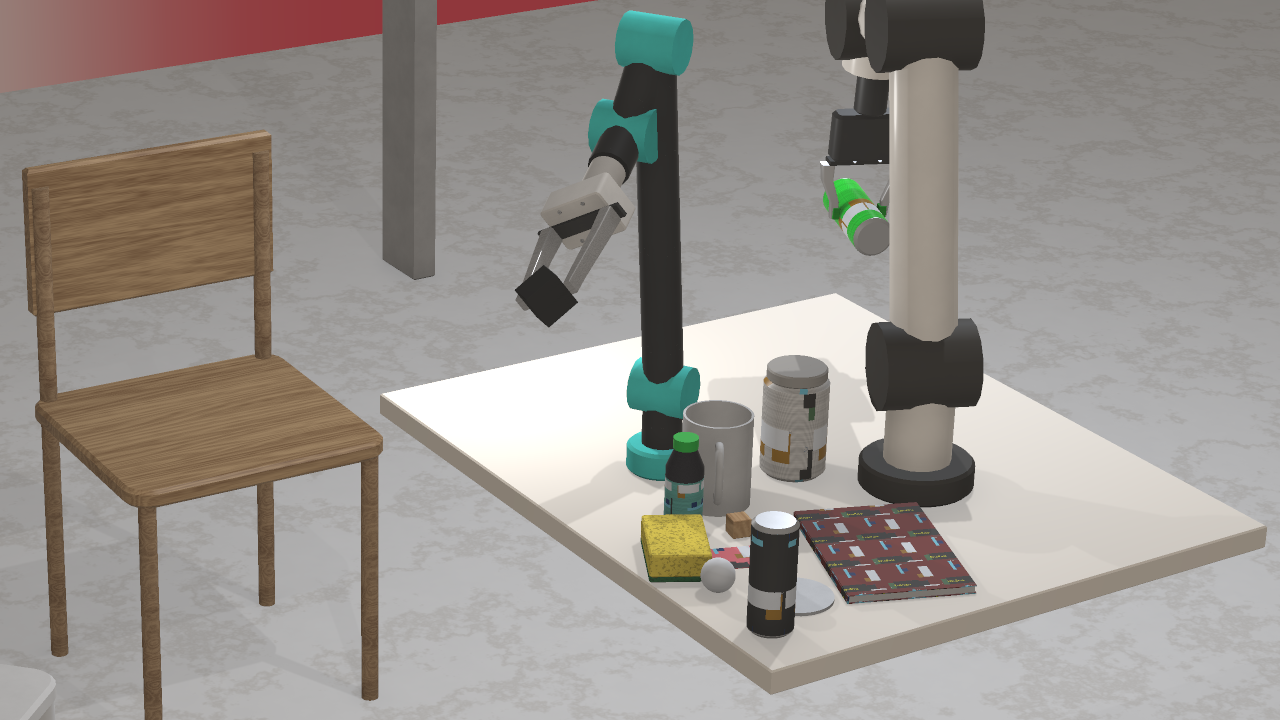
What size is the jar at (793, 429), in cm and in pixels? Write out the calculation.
Real span ≈ 15.3 cm
Endpoints: (791, 481), (798, 355)
Span in the image = √((798 − 791)² + (481 − 355)²) = 126 px
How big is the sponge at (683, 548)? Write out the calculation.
Real span ≈ 7.7 cm
Endpoints: (642, 548), (709, 548)
Span in the image = 709 − 642 = 67 px
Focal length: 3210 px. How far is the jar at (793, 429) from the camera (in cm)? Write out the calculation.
Depth = focal length × real span ÷ span in the image = 3210 × 15.3 ÷ 126 = 389.8 cm
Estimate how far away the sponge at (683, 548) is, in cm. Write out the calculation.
Depth = focal length × real span ÷ span in the image = 3210 × 7.7 ÷ 67 = 368.9 cm
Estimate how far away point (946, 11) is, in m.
3.739
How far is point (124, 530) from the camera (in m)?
5.755
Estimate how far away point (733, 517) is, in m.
3.758
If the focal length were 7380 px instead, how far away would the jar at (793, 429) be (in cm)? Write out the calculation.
Depth = focal length × real span ÷ span in the image = 7380 × 15.3 ÷ 126 = 896.1 cm
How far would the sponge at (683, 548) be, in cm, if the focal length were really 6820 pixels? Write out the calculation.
Depth = focal length × real span ÷ span in the image = 6820 × 7.7 ÷ 67 = 783.8 cm
